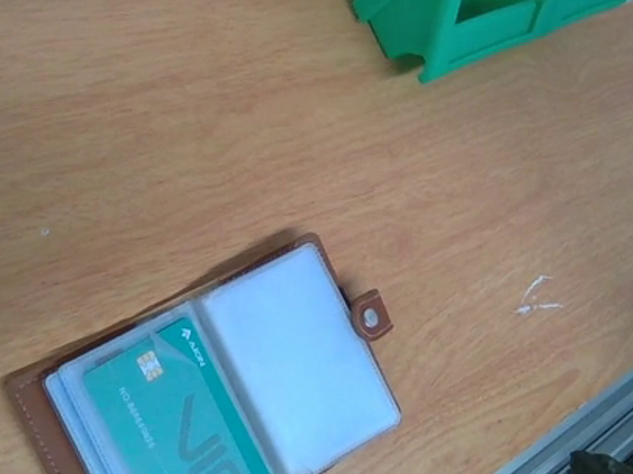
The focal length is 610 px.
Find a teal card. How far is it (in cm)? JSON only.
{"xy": [188, 449], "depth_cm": 25.2}
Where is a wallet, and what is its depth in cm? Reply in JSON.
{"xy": [171, 423], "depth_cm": 25.1}
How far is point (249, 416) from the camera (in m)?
0.271
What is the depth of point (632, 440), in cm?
40.7
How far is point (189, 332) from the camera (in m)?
0.264
